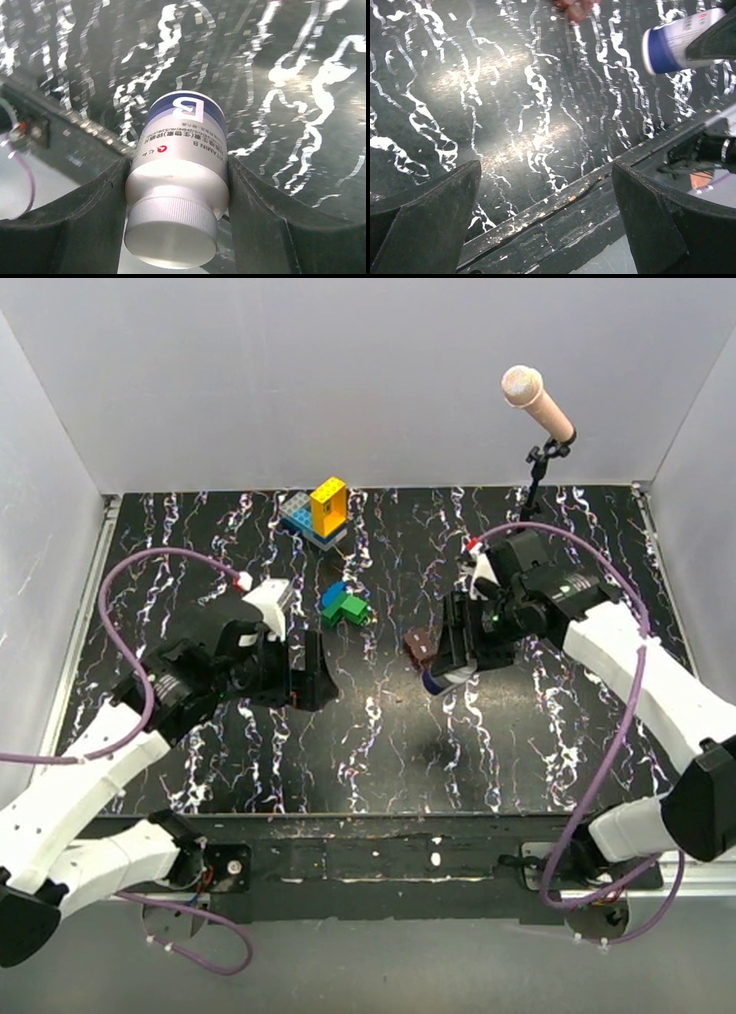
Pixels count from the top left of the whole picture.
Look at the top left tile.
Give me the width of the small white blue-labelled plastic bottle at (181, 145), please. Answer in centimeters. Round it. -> About 5 centimeters
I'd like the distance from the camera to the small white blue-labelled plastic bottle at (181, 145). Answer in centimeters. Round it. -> About 12 centimeters
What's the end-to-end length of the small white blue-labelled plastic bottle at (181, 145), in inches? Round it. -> About 4 inches
